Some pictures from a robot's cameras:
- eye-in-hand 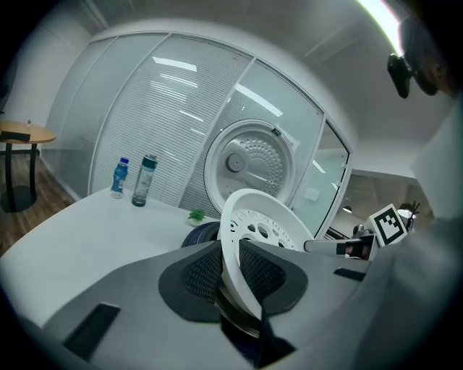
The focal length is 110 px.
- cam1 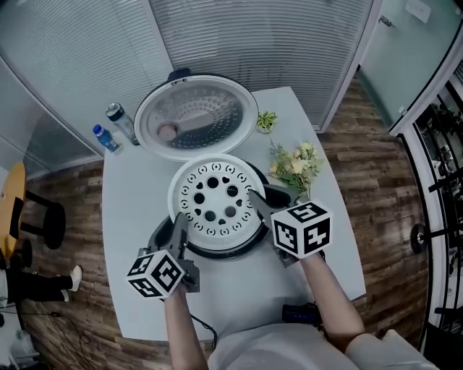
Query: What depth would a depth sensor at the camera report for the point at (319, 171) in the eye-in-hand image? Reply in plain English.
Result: The depth at the point at (319, 171) in the eye-in-hand image is 1374 mm.
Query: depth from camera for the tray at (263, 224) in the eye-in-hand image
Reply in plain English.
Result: Relative to the camera, the tray at (263, 224) in the eye-in-hand image sits at a depth of 179 mm.
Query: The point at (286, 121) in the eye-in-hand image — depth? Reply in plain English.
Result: From the lens, the point at (286, 121) in the eye-in-hand image is about 964 mm away.
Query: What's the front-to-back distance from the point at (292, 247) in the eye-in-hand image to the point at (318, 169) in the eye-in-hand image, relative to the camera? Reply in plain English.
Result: Along the optical axis, the point at (318, 169) in the eye-in-hand image is offset behind the point at (292, 247) in the eye-in-hand image by 1142 mm.
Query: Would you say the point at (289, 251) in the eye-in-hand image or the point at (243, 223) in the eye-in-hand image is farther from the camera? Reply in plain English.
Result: When the point at (289, 251) in the eye-in-hand image and the point at (243, 223) in the eye-in-hand image are compared by camera distance, the farther is the point at (243, 223) in the eye-in-hand image.
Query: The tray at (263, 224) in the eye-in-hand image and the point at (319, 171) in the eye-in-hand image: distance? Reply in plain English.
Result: From the tray at (263, 224) in the eye-in-hand image to the point at (319, 171) in the eye-in-hand image it is 1785 mm.
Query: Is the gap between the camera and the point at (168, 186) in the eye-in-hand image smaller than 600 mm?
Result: No
